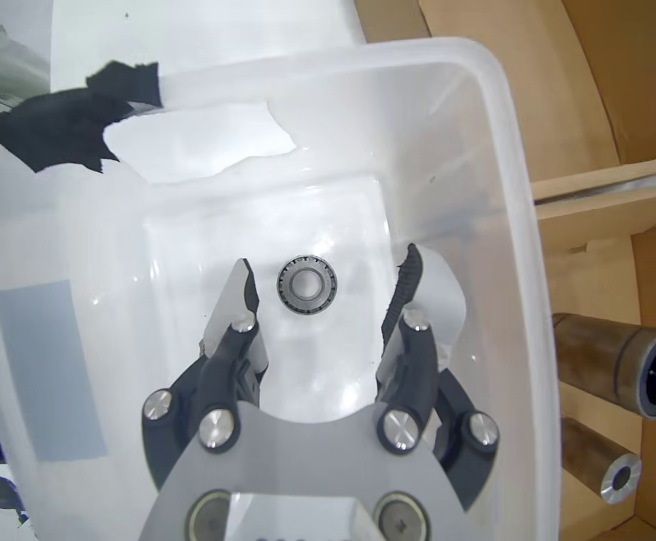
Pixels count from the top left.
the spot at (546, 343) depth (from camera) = 8 centimeters.
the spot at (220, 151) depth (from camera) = 11 centimeters.
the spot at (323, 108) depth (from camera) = 10 centimeters.
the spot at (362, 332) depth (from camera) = 17 centimeters.
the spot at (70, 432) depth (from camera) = 16 centimeters.
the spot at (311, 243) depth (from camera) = 17 centimeters.
